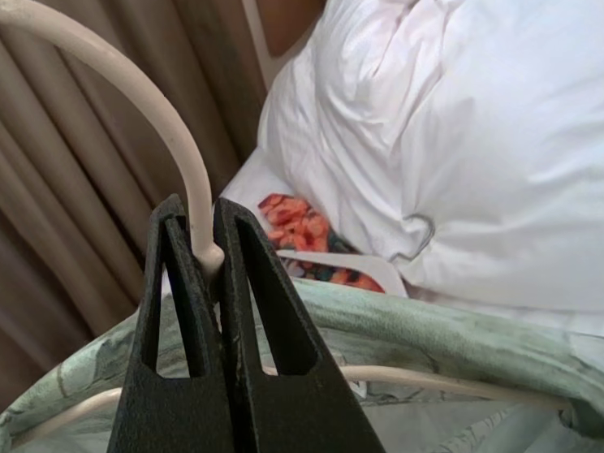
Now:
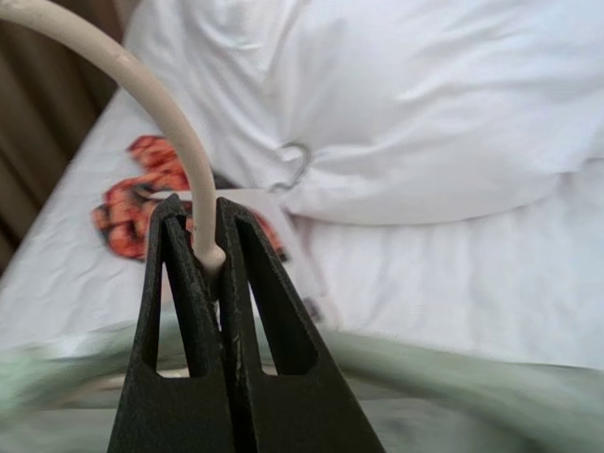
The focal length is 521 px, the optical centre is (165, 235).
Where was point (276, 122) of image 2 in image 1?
[400, 194]
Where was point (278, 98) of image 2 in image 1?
[403, 171]
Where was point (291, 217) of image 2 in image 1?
[410, 287]
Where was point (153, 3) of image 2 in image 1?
[292, 70]
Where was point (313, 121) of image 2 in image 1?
[438, 195]
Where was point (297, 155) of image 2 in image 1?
[420, 227]
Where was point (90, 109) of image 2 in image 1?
[234, 158]
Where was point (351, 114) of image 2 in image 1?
[478, 192]
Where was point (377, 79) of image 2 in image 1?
[507, 159]
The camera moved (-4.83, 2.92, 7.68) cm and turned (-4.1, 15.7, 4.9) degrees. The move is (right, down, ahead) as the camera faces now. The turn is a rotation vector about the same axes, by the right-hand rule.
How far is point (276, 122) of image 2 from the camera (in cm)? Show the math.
Match in image 1: (400, 194)
Lens distortion: small
Without the rotation = (400, 194) rotated by (4.1, -15.7, -4.9) degrees = (240, 148)
Parallax in x = 240 − 276 = -36 px
Pixels from centre = 240 − 165 = 75 px
Depth = (focal length × move right − pixels from centre × move ahead) / parallax = (521 × (-4.83) − 75 × 7.68) / (-36) = (-2516.43 − 576) / (-36) = -3092.43 / (-36) = 85.9 cm
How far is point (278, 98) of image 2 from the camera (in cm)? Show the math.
Match in image 1: (403, 171)
Lens distortion: small
Without the rotation = (403, 171) rotated by (4.1, -15.7, -4.9) degrees = (241, 126)
Parallax in x = 241 − 278 = -37 px
Pixels from centre = 241 − 165 = 76 px
Depth = (focal length × move right − pixels from centre × move ahead) / parallax = (521 × (-4.83) − 76 × 7.68) / (-37) = (-2516.43 − 583.68) / (-37) = -3100.11 / (-37) = 83.8 cm
